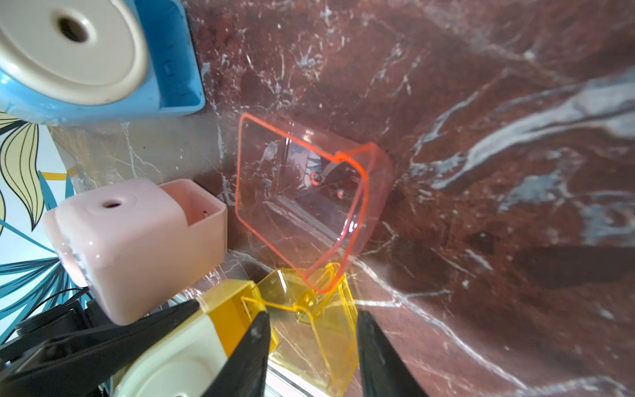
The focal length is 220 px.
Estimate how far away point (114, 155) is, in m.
0.274
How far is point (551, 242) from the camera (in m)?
0.071
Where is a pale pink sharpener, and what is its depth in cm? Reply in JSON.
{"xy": [137, 236], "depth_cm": 11.7}
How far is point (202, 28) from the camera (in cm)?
12.7
